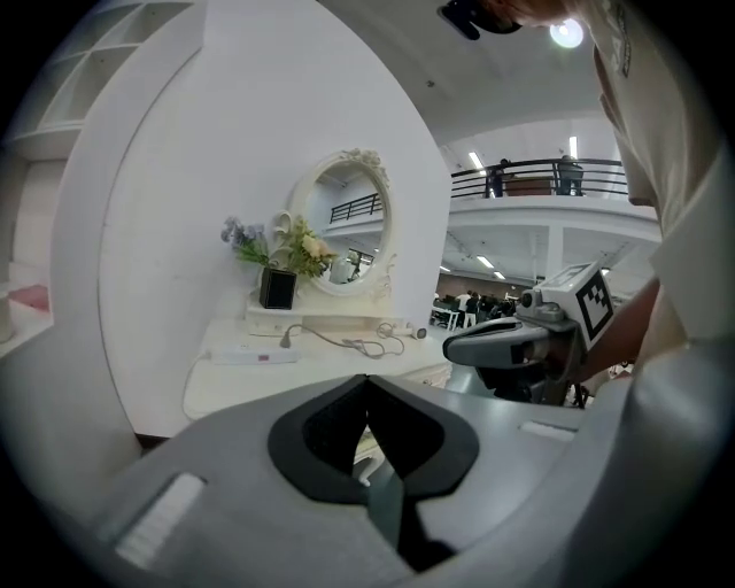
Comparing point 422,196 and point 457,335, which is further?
point 422,196

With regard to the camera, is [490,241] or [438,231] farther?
[490,241]

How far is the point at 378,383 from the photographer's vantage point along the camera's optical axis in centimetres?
9.8

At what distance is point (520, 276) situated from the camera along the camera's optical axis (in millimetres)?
5293

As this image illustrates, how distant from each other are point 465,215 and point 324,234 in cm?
370.4

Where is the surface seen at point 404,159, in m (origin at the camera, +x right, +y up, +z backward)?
(0.223, 0.832, -0.915)

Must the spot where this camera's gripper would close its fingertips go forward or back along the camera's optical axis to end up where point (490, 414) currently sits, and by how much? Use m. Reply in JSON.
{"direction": "back", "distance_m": 0.061}

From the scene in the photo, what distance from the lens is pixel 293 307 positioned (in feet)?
1.942

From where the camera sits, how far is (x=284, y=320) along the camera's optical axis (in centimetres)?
53.0

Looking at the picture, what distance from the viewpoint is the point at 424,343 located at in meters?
0.791

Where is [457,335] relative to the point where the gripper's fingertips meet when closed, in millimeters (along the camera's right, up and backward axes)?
(84, 8, -56)

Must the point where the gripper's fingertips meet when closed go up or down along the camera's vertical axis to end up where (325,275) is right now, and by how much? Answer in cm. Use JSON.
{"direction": "up", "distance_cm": 12.7}

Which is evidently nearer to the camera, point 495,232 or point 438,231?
point 438,231

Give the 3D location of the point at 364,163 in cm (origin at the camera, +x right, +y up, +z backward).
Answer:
(-2.1, 61.9, -72.2)

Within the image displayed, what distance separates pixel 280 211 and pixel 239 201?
0.160 m

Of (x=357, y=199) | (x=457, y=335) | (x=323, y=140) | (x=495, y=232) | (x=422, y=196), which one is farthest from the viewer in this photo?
(x=495, y=232)

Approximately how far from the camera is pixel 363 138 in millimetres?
716

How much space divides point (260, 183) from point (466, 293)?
22.473 feet

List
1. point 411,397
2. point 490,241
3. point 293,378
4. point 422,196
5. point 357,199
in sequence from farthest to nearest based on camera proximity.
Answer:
1. point 490,241
2. point 422,196
3. point 357,199
4. point 293,378
5. point 411,397

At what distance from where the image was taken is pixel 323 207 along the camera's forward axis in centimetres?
69.6

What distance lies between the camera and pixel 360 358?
0.522 metres

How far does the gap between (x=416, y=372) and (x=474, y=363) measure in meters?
0.471

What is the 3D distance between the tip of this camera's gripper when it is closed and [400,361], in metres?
0.498

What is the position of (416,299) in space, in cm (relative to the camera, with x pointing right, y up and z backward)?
(34.0, -5.1, -122.2)

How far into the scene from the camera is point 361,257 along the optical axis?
2.906 ft

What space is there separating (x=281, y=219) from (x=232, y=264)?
0.244m

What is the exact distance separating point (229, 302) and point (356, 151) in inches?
33.10
